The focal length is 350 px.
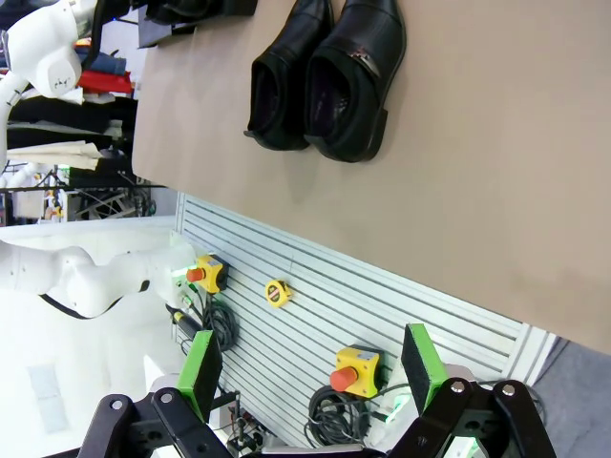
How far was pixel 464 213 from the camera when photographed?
0.371 meters

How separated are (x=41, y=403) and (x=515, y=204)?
2.458m

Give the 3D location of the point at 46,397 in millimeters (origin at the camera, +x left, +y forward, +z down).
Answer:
(1604, 1537, 1006)

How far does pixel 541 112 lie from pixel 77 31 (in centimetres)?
66.6

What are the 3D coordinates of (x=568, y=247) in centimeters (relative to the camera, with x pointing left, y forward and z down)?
(-27.9, 29.3, 1.3)

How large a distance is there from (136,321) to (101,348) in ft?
0.985

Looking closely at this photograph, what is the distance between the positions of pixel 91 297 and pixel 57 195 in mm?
2797

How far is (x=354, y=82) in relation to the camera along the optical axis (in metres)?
0.359

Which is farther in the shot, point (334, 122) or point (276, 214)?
point (276, 214)

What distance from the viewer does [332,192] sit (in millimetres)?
494

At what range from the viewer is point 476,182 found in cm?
35.8

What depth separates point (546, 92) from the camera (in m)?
0.288

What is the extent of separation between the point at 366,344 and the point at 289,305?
8.09 inches

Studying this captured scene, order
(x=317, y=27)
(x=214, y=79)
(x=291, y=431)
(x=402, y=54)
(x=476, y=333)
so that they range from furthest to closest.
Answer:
(x=291, y=431) > (x=214, y=79) > (x=476, y=333) > (x=317, y=27) > (x=402, y=54)

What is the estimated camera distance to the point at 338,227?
1.617ft

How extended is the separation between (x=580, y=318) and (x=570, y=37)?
310 millimetres

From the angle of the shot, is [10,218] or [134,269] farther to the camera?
[10,218]

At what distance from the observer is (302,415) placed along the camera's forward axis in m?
0.783

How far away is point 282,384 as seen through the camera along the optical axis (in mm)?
817

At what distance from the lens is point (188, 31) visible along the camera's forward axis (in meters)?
0.706

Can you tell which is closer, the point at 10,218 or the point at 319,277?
the point at 319,277

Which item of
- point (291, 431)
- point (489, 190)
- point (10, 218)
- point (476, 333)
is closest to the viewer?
point (489, 190)

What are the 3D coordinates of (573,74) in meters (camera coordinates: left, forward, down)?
(-0.288, 0.262, -0.172)
